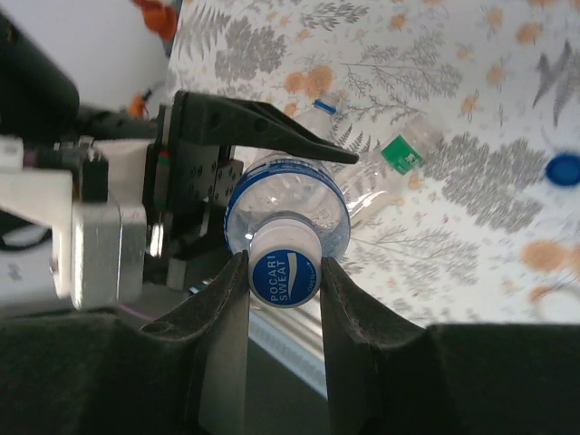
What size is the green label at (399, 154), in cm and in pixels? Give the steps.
True span ~ 3.4 cm
Edges: (390, 144), (411, 167)
Apparent span = sqrt((411 - 390)**2 + (167 - 144)**2) = 31 px
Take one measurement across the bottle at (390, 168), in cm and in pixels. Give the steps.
True span ~ 5.7 cm
Edges: (377, 148), (403, 186)
Apparent span = sqrt((403 - 377)**2 + (186 - 148)**2) = 46 px
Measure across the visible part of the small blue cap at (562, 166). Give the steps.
True span ~ 3.0 cm
Edges: (562, 153), (562, 186)
Apparent span = 186 - 153 = 33 px
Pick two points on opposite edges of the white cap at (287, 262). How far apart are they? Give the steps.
True span ~ 2.6 cm
Edges: (249, 261), (320, 264)
Apparent span = sqrt((320 - 249)**2 + (264 - 261)**2) = 71 px
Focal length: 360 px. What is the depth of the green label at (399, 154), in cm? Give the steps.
Distance from the camera = focal length * true span / apparent span = 360 * 3.4 / 31 = 39.5 cm
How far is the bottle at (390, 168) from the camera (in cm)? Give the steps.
Distance from the camera = focal length * true span / apparent span = 360 * 5.7 / 46 = 44.6 cm
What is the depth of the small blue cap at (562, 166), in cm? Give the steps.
Distance from the camera = focal length * true span / apparent span = 360 * 3.0 / 33 = 32.7 cm
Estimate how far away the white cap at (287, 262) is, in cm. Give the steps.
Distance from the camera = focal length * true span / apparent span = 360 * 2.6 / 71 = 13.2 cm
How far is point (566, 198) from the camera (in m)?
0.319
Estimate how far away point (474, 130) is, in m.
0.366
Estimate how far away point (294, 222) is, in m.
0.145
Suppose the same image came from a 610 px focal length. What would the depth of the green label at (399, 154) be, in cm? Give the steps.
Distance from the camera = focal length * true span / apparent span = 610 * 3.4 / 31 = 66.9 cm
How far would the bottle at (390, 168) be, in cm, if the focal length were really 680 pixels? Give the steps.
Distance from the camera = focal length * true span / apparent span = 680 * 5.7 / 46 = 84.3 cm
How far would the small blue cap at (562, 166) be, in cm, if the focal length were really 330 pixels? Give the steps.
Distance from the camera = focal length * true span / apparent span = 330 * 3.0 / 33 = 30.0 cm
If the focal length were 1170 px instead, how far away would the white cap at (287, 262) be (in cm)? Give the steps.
Distance from the camera = focal length * true span / apparent span = 1170 * 2.6 / 71 = 42.8 cm
